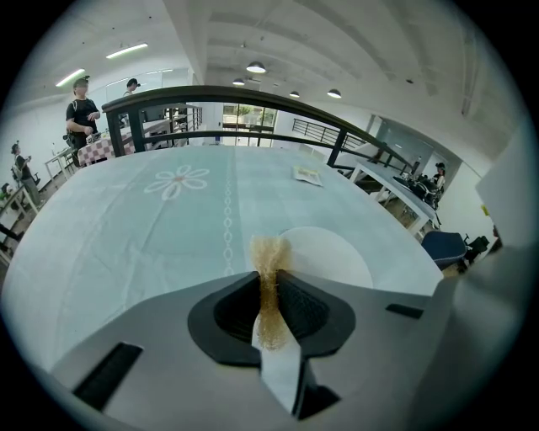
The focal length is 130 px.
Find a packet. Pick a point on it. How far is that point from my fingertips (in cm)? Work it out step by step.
Where the fingertips would meet: pixel (277, 270), depth ≈ 11.0 cm
Packet: pixel (307, 175), depth ≈ 37.2 cm
Ahead = object depth − fingertip depth = 37.2 − 11.0 = 26.2 cm
Right of the fingertips ≈ 11.3 cm
Down from the fingertips ≈ -16.5 cm
Distance = √(ahead² + right² + down²) = √(26.2² + 11.3² + (-16.5)²) = 33.0 cm
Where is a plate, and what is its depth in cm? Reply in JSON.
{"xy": [333, 258], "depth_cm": 17.1}
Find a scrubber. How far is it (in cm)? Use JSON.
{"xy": [269, 282], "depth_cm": 10.3}
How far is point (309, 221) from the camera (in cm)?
22.3
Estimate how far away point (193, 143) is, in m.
2.54
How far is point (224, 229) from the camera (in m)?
0.18
